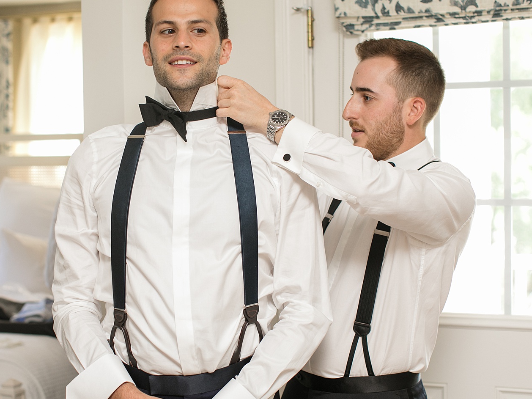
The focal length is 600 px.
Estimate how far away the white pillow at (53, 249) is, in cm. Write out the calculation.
Edge pixels: (57, 201), (50, 288)
Real size: about 37.7 cm
Size in pixels = sqrt((57 - 50)^2 + (288 - 201)^2) = 87 px
Depth = focal length * real size / size in pixels = 600 * 37.7 / 87 = 260.0 cm
